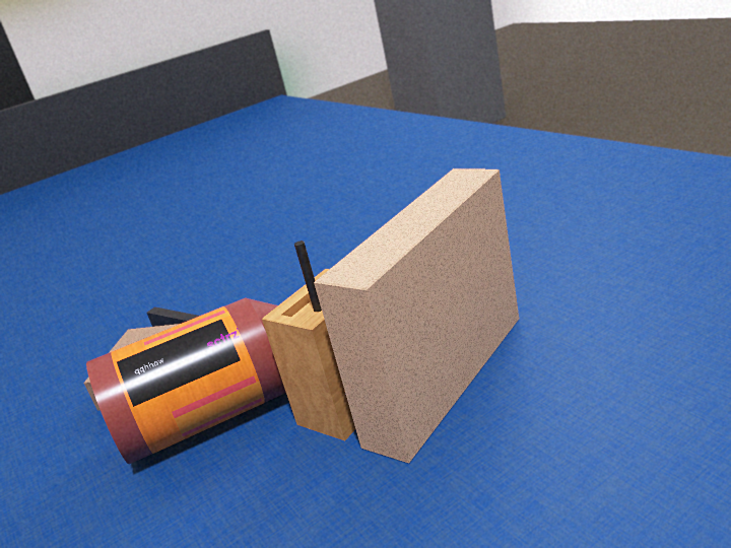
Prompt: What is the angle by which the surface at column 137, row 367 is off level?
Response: 29°

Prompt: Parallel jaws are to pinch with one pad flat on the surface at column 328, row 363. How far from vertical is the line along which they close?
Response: 90°

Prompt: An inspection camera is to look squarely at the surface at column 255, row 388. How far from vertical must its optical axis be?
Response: 80°

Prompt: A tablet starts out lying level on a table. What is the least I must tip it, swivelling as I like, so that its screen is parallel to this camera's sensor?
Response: 63°

